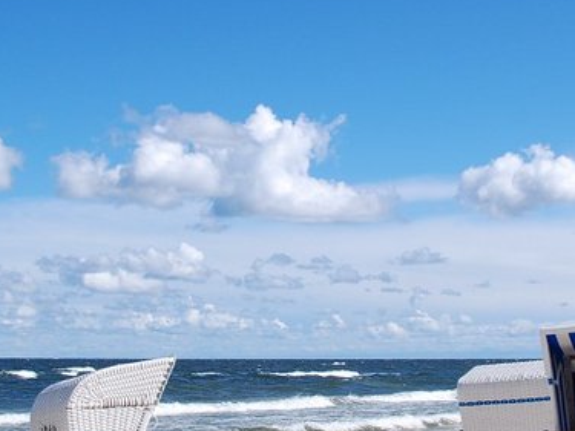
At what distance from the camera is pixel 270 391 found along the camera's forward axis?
5300 centimetres

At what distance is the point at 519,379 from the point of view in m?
11.3

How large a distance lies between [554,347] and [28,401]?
120 feet

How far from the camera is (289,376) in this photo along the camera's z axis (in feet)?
237

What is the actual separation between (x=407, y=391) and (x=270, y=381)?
10266mm

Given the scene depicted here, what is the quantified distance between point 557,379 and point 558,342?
0.25 m

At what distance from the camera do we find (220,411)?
37869 mm

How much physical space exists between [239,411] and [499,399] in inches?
1092

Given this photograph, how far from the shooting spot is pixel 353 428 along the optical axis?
29762 millimetres

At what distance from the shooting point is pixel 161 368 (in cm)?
970

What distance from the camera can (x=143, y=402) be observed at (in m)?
9.39

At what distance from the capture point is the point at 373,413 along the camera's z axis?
3787cm

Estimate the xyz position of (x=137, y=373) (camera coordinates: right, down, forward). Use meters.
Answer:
(-1.21, 1.28, 9.29)

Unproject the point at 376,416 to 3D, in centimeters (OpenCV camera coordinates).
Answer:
(282, 635, 3580)

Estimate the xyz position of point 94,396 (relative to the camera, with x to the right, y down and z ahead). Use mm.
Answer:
(-1494, 1408, 8950)

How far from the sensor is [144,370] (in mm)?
9396
